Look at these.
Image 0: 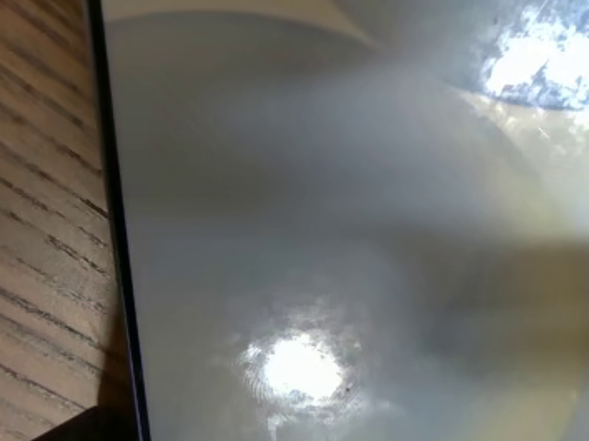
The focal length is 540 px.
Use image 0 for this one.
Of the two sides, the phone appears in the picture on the right.
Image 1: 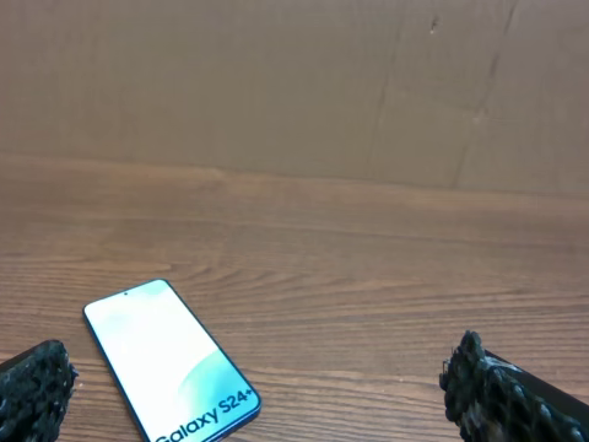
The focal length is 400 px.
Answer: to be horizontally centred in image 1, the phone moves right.
